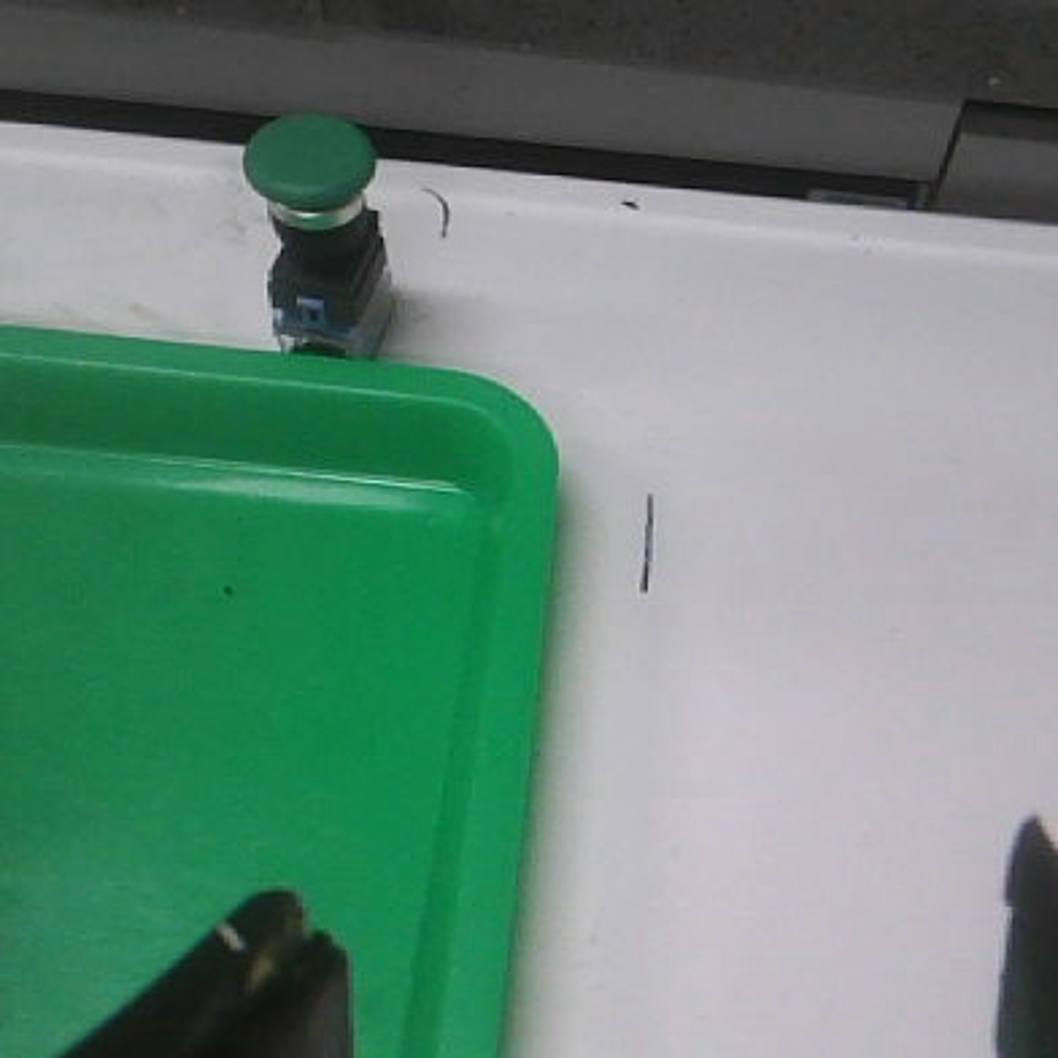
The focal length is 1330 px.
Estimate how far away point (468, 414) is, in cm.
40.2
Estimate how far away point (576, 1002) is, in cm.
33.6
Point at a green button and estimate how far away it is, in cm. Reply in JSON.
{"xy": [309, 163], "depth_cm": 38.5}
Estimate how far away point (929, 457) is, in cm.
44.6
